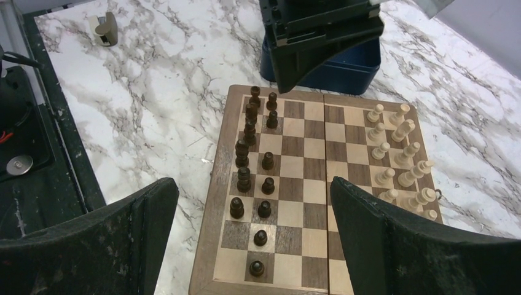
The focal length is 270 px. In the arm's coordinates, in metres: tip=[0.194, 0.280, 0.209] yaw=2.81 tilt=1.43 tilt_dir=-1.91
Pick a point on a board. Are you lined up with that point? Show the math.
Board: pixel (321, 147)
Going straight down, the gripper lands at: (246, 246)
Gap right in the image ≈ 0.097 m
Gap up in the image ≈ 0.129 m
Image right, in the arm's axes = (cos(yaw), sin(yaw)) = (cos(2.81), sin(2.81)) = (-0.946, 0.326)
Image up, in the arm's axes = (-sin(yaw), cos(yaw)) = (-0.326, -0.946)
Move = gap right × image right + gap up × image up = 0.097 × (-0.946, 0.326) + 0.129 × (-0.326, -0.946) = (-0.134, -0.090) m
New position = tip + move = (0.194, 0.280) + (-0.134, -0.090) = (0.060, 0.190) m
Length of the move = √((-0.134)² + (-0.090)²) = 0.161 m
Lined up (within 0.02 m)? 0.161 ≥ 0.02, so no
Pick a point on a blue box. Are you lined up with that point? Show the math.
Blue box: pixel (344, 75)
Going straight down, the gripper lands at: (246, 246)
Gap right in the image ≈ 0.142 m
Gap up in the image ≈ 0.247 m
Image right, in the arm's axes = (cos(yaw), sin(yaw)) = (cos(2.81), sin(2.81)) = (-0.946, 0.326)
Image up, in the arm's axes = (-sin(yaw), cos(yaw)) = (-0.326, -0.946)
Move = gap right × image right + gap up × image up = 0.142 × (-0.946, 0.326) + 0.247 × (-0.326, -0.946) = (-0.215, -0.187) m
New position = tip + move = (0.194, 0.280) + (-0.215, -0.187) = (-0.021, 0.093) m
Length of the move = √((-0.215)² + (-0.187)²) = 0.285 m
Lined up (within 0.02 m)? 0.285 ≥ 0.02, so no
